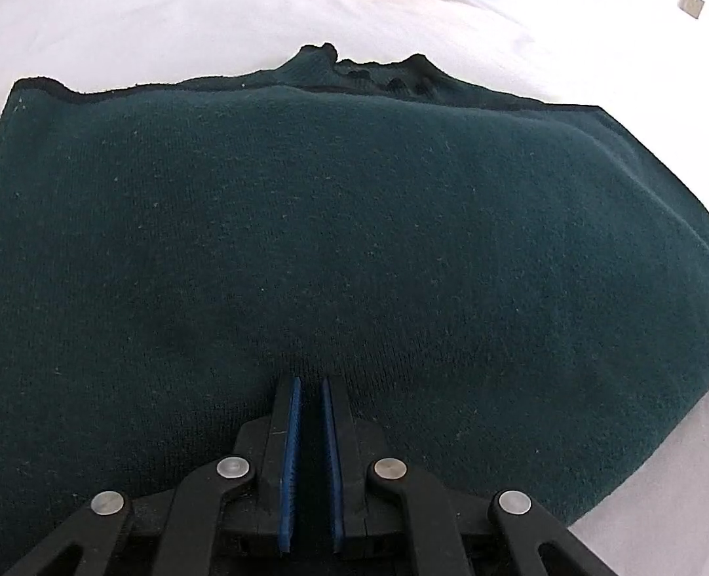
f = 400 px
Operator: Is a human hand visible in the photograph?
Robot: No, none is visible.
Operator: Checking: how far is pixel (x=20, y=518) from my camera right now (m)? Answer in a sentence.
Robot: Its depth is about 0.071 meters.
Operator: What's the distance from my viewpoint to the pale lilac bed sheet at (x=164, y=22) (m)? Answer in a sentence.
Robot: Its depth is about 0.322 meters.
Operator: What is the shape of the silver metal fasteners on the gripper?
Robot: They are round.
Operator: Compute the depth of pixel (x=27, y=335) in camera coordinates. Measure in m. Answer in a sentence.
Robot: Its depth is about 0.100 meters.
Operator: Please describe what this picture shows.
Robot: The picture shows a black gripper with blue-lined jaws positioned over a dark green piece of fabric that lies on a pale, whitish cloth surface.
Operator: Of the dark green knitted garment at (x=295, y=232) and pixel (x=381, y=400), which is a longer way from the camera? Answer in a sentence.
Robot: The dark green knitted garment at (x=295, y=232) lies farther out.
